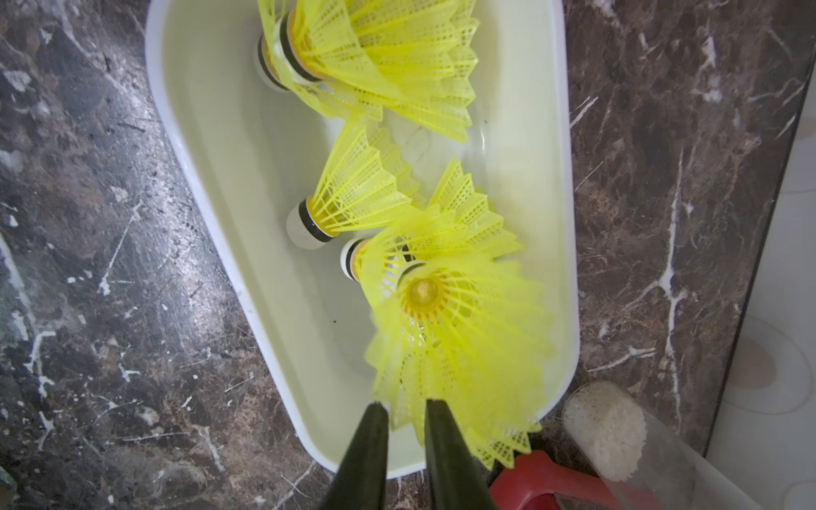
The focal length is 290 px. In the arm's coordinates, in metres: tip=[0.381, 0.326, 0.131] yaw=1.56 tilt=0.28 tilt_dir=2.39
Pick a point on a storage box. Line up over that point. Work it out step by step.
Storage box: at (207, 145)
Where the gripper would land: (377, 285)
Offset right in the picture ~ -0.074 m
Offset up in the picture ~ 0.083 m
Picture right, in the arm's axes = (cos(yaw), sin(yaw)) = (cos(1.56), sin(1.56)) = (0.011, 1.000)
Picture up, in the arm's axes = (-sin(yaw), cos(yaw)) = (-1.000, 0.011)
Move = offset right * picture right + offset up * picture up = -0.074 * (0.011, 1.000) + 0.083 * (-1.000, 0.011) = (-0.084, -0.073) m
Target = tip + move = (0.381, 0.326) + (-0.084, -0.073) = (0.297, 0.253) m
Length of the move = sqrt((-0.084)**2 + (-0.073)**2) = 0.111 m
Already lined up (within 0.02 m)? 0.111 >= 0.02, so no
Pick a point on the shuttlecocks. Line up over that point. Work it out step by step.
Shuttlecocks: at (353, 194)
Where the gripper would land: (377, 285)
Offset right in the picture ~ -0.015 m
Offset up in the picture ~ 0.064 m
Picture right, in the arm's axes = (cos(yaw), sin(yaw)) = (cos(1.56), sin(1.56)) = (0.011, 1.000)
Picture up, in the arm's axes = (-sin(yaw), cos(yaw)) = (-1.000, 0.011)
Move = offset right * picture right + offset up * picture up = -0.015 * (0.011, 1.000) + 0.064 * (-1.000, 0.011) = (-0.064, -0.014) m
Target = tip + move = (0.381, 0.326) + (-0.064, -0.014) = (0.317, 0.312) m
Length of the move = sqrt((-0.064)**2 + (-0.014)**2) = 0.066 m
Already lined up (within 0.02 m)? 0.066 >= 0.02, so no
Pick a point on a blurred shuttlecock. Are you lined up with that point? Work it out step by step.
Blurred shuttlecock: at (445, 309)
Where the gripper would land: (377, 285)
Offset right in the picture ~ 0.030 m
Offset up in the picture ~ 0.010 m (measured parallel to the ground, though from here the point appears below the landing spot)
Picture right, in the arm's axes = (cos(yaw), sin(yaw)) = (cos(1.56), sin(1.56)) = (0.011, 1.000)
Picture up, in the arm's axes = (-sin(yaw), cos(yaw)) = (-1.000, 0.011)
Move = offset right * picture right + offset up * picture up = 0.030 * (0.011, 1.000) + 0.010 * (-1.000, 0.011) = (-0.010, 0.030) m
Target = tip + move = (0.381, 0.326) + (-0.010, 0.030) = (0.371, 0.356) m
Length of the move = sqrt((-0.010)**2 + 0.030**2) = 0.032 m
Lined up (within 0.02 m)? 0.032 >= 0.02, so no
